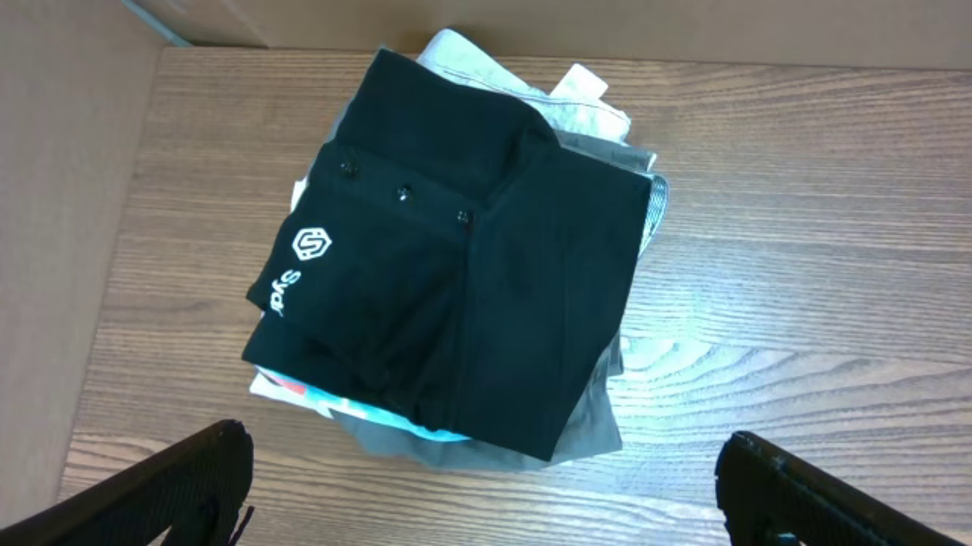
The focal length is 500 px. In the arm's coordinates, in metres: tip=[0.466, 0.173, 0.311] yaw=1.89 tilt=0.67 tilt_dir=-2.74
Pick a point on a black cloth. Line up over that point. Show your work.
Black cloth: at (447, 320)
Where the gripper would land: (507, 404)
Offset right in the picture ≈ -0.035 m
Offset up in the picture ≈ 0.047 m
Picture right, in the arm's axes = (cos(yaw), sin(yaw)) = (cos(1.89), sin(1.89)) = (-0.314, 0.949)
Picture up, in the arm's axes = (-sin(yaw), cos(yaw)) = (-0.949, -0.314)
Move = offset right · picture right + offset up · picture up = -0.035 · (-0.314, 0.949) + 0.047 · (-0.949, -0.314) = (-0.034, -0.048) m
Goal = tip + move = (0.466, 0.173) + (-0.034, -0.048) = (0.432, 0.125) m
Distance to move = √((-0.034)² + (-0.048)²) = 0.059 m
Lined up already (within 0.02 m)? 0.059 ≥ 0.02, so no
